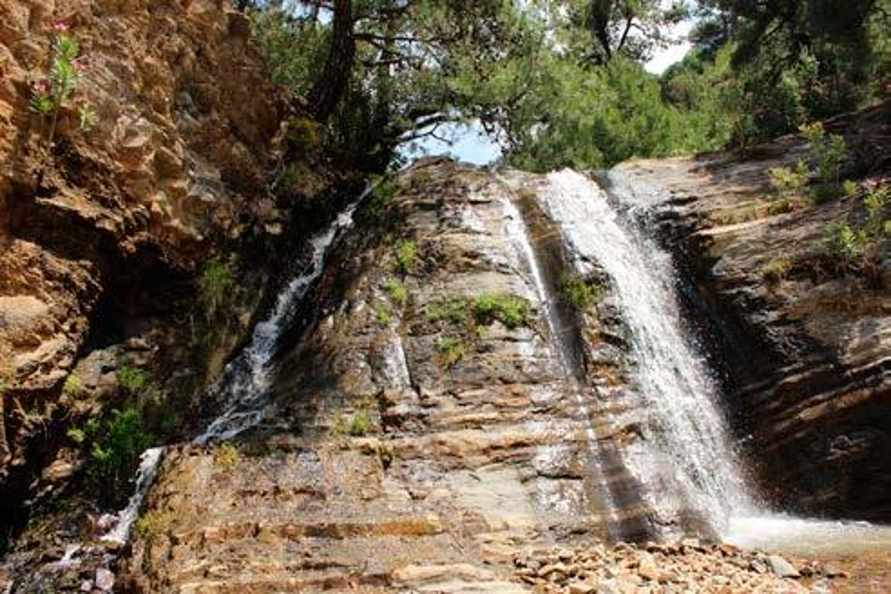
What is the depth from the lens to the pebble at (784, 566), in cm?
621.9
